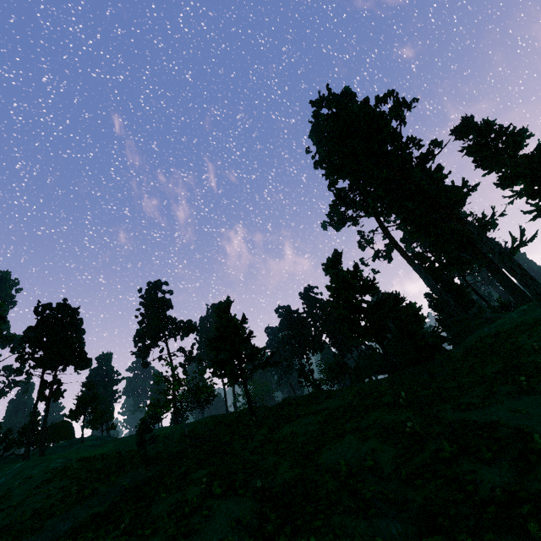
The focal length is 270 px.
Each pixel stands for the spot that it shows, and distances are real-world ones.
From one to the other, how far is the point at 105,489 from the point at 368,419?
1728cm

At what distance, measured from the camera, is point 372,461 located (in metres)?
10.9

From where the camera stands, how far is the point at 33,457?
3984 centimetres

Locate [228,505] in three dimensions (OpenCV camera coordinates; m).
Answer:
(-1.62, 9.11, 10.50)

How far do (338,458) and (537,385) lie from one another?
12210 mm

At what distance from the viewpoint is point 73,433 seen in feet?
166

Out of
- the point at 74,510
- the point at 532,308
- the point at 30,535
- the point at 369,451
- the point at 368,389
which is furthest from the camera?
the point at 532,308

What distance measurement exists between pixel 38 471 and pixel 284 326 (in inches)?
2151

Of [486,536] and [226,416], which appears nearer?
[486,536]

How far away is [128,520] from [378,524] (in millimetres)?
10691

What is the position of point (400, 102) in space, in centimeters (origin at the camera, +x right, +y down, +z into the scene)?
(1836, -2375, 3828)

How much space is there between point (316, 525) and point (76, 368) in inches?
1986

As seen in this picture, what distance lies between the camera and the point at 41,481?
2439cm

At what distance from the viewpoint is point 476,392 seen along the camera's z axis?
1514cm

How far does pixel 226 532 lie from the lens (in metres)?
9.16

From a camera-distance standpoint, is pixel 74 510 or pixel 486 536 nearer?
pixel 486 536

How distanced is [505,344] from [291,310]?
150ft

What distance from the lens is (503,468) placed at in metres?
8.63

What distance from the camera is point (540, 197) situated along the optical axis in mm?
45844

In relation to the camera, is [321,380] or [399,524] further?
[321,380]

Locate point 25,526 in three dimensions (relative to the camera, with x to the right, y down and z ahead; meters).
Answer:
(-14.88, 15.55, 16.45)

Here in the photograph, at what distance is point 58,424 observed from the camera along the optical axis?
49.4 metres

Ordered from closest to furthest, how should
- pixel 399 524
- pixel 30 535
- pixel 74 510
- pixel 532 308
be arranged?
1. pixel 399 524
2. pixel 30 535
3. pixel 74 510
4. pixel 532 308
